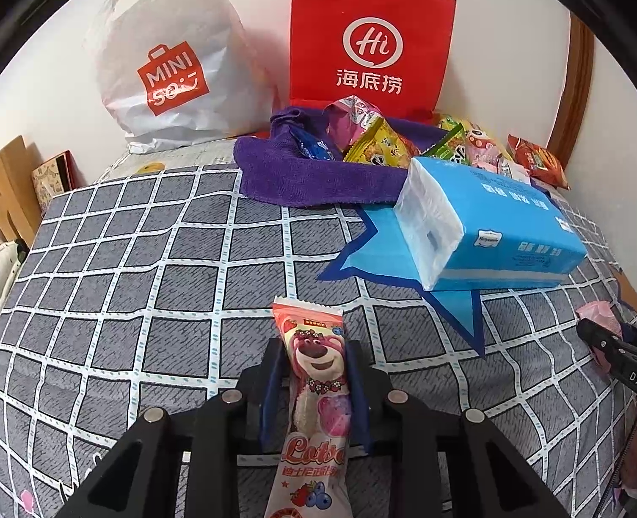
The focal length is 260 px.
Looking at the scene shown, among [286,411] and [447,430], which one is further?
[286,411]

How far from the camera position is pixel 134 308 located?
12.9 centimetres

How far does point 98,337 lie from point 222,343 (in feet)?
0.281

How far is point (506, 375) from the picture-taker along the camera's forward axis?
0.368 feet

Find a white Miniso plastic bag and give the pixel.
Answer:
[170, 68]

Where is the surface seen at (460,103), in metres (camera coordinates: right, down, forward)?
(0.298, -0.337, 0.419)

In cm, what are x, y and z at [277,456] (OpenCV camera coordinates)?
(-1.6, 7.8, 8.1)

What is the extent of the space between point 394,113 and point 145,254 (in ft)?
1.219

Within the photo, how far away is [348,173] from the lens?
188mm

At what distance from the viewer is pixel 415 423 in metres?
0.059

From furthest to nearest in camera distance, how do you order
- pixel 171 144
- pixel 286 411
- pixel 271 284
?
pixel 171 144, pixel 271 284, pixel 286 411

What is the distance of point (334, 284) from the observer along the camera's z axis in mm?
153

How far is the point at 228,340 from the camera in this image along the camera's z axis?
0.123m

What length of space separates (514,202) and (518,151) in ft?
1.523

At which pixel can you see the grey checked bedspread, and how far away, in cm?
(128, 284), 14.1 cm

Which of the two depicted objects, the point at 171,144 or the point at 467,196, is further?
the point at 171,144

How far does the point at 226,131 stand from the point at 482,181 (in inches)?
12.92

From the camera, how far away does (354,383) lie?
0.086 metres

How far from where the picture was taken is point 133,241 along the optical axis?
170 mm
